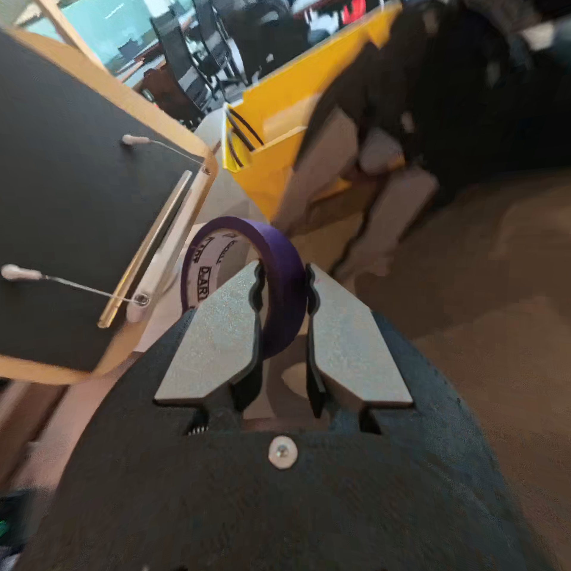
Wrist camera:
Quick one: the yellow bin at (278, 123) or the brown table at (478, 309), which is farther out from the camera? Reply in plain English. The yellow bin is further.
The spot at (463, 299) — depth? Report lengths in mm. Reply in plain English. Somewhere near 196 mm.
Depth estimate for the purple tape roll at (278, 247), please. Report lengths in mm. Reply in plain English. It's 130 mm away.
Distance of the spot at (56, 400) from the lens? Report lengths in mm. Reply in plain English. Roughly 343 mm.
